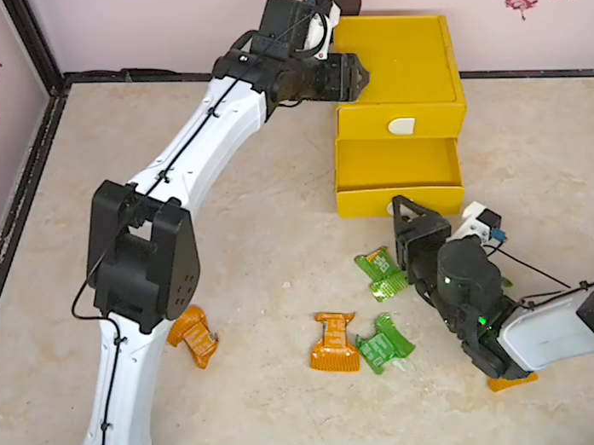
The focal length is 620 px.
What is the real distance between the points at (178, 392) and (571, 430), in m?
0.53
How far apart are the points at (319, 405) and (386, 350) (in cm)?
11.9
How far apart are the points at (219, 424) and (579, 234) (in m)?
0.63
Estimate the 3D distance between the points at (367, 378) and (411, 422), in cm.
7.9
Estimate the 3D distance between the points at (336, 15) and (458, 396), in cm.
55.5
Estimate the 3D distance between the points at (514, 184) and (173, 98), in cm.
65.6
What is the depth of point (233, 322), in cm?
91.7
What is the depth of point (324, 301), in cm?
93.9
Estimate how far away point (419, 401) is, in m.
0.84
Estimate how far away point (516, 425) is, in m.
0.82
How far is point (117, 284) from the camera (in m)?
0.58
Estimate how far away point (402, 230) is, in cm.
82.7
